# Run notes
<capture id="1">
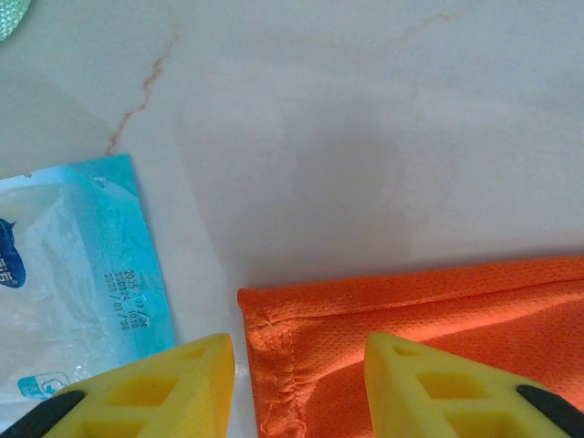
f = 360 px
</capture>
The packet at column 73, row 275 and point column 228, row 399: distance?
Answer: Close to 6.6 cm.
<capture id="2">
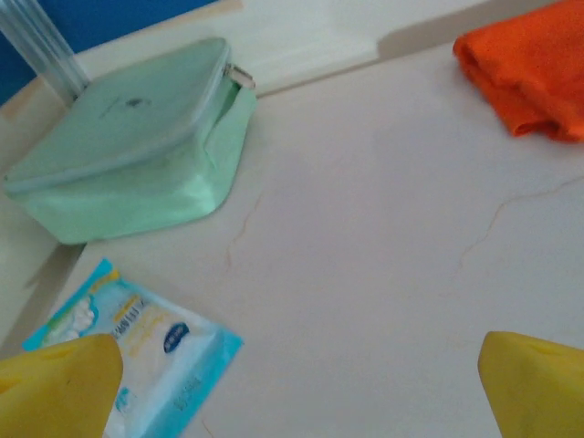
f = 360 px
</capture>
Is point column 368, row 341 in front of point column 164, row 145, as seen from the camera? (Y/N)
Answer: Y
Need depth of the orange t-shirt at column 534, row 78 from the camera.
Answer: Roughly 32.4 cm from the viewpoint.
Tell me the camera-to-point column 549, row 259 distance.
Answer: 22.3 cm from the camera.
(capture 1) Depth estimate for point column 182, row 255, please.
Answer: Close to 11.6 cm.
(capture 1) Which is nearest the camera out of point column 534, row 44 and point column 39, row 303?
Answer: Point column 534, row 44 sits closer.
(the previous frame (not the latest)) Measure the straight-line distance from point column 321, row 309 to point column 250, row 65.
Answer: Straight line: 7.6 cm.
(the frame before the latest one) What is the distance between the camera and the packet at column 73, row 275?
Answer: I'd estimate 11.5 cm.
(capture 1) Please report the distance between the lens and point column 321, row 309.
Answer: Close to 11.3 cm.
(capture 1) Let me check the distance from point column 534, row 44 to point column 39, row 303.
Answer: My estimate is 16.6 cm.
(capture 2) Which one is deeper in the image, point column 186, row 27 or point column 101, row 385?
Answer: Looks like point column 186, row 27.
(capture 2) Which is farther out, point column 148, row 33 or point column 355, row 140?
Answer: It would be point column 148, row 33.
